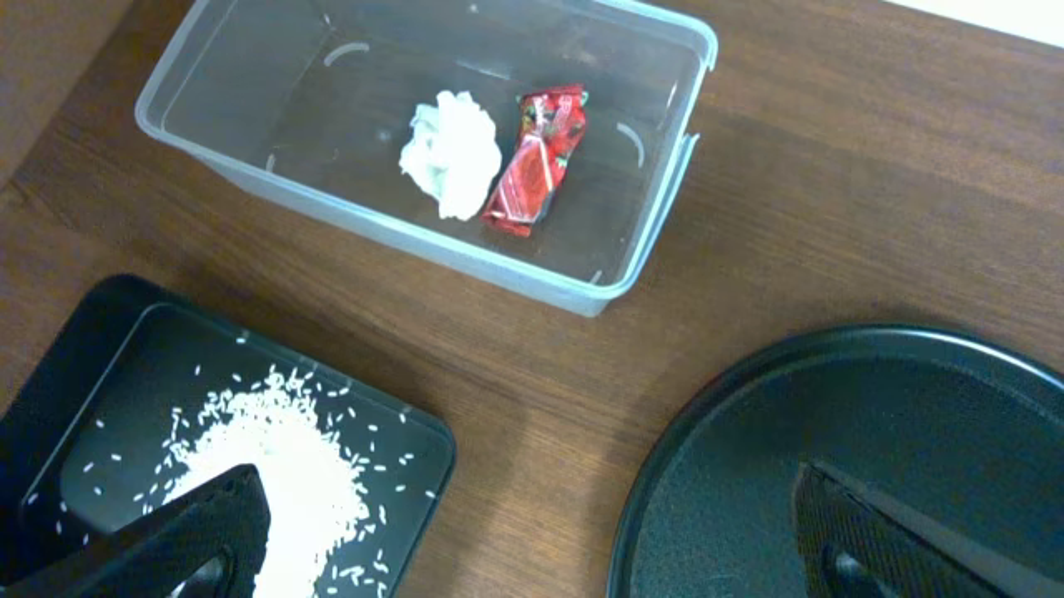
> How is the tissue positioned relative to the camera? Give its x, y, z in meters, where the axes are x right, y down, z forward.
(-0.055, -0.099, 0.373)
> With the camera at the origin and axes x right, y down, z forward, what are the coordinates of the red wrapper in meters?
(0.015, -0.141, 0.394)
